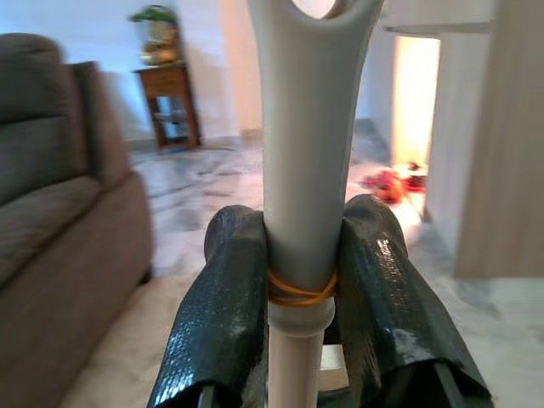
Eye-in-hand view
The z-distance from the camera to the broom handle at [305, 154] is 0.072 m.
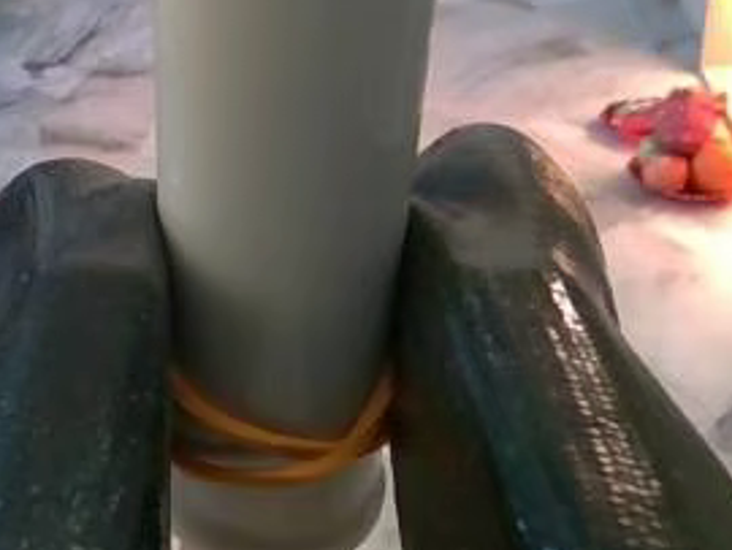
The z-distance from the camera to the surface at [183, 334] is 0.089 m.
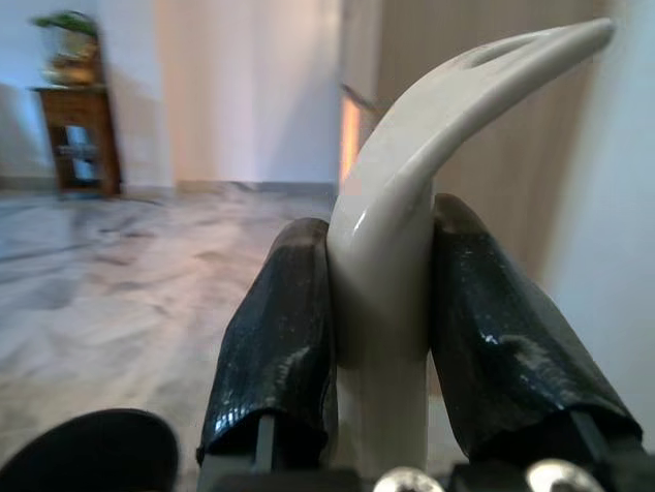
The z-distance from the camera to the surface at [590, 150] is 0.924 m.
